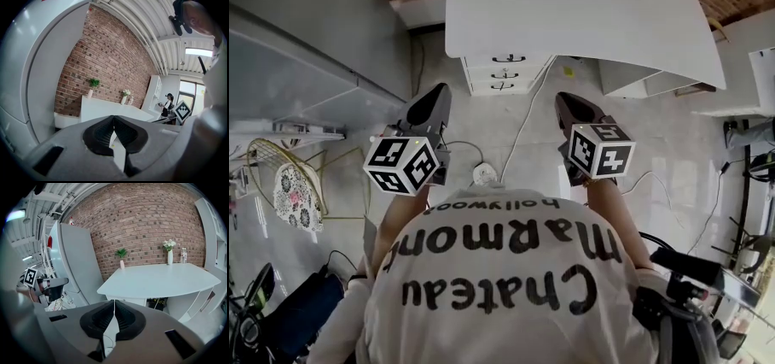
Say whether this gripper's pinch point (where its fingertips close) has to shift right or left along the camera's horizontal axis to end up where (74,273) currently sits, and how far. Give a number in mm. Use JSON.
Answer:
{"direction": "left", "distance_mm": 439}

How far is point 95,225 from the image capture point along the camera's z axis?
2.355ft

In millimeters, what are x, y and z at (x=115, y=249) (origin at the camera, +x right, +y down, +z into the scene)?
(20, -378, 789)

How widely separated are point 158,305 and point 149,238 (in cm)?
112.8

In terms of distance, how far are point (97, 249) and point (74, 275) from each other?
1.987ft

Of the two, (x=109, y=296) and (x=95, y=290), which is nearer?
(x=109, y=296)

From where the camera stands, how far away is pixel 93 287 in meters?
0.781

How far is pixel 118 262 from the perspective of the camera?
858 millimetres

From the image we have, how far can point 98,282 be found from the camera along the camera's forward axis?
918 millimetres

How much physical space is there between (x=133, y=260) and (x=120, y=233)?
1.462 ft

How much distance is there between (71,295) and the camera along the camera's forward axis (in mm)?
663

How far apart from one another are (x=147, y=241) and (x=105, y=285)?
767 mm

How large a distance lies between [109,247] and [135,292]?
0.762m

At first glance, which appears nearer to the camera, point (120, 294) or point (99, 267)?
point (120, 294)

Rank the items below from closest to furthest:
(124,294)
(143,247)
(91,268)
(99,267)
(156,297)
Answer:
(156,297) < (124,294) < (143,247) < (91,268) < (99,267)

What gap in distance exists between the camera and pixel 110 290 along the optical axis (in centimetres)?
37.2

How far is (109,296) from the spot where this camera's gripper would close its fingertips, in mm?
366

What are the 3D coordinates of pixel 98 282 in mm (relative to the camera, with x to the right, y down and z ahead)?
(-280, 156, 908)

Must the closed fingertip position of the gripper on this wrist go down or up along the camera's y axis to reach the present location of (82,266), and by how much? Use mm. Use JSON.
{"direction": "up", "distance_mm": 139}

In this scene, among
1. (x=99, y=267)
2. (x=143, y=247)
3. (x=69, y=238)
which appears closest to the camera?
(x=69, y=238)

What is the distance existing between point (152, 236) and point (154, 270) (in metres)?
0.485

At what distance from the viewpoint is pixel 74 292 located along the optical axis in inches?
21.39

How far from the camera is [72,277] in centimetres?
49.5

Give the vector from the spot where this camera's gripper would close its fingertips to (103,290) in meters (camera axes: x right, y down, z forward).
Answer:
(-0.077, 0.076, 0.283)

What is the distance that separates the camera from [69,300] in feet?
2.563

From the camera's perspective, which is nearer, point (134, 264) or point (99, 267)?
point (134, 264)

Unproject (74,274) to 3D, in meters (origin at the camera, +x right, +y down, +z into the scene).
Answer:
(-0.442, 0.017, 0.522)
